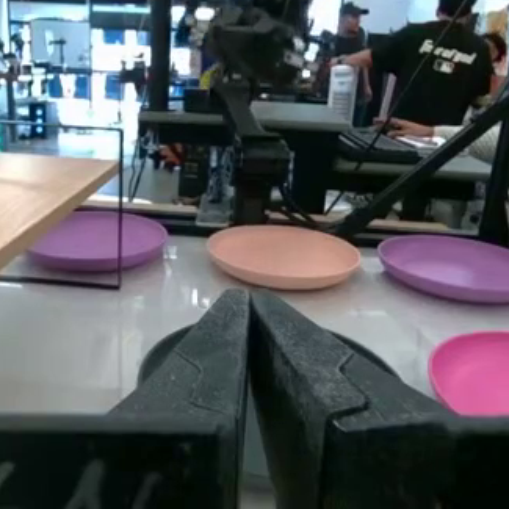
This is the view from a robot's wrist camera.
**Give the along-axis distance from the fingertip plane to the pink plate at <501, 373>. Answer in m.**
0.265 m ahead.

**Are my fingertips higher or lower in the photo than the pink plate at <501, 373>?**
The fingertips are higher in the photo.

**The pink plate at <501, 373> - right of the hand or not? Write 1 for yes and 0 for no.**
1

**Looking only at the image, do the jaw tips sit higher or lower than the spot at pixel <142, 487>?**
In the image, the jaw tips appear higher than the spot at pixel <142, 487>.

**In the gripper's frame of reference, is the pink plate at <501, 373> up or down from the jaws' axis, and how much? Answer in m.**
Move the gripper 0.203 m down.

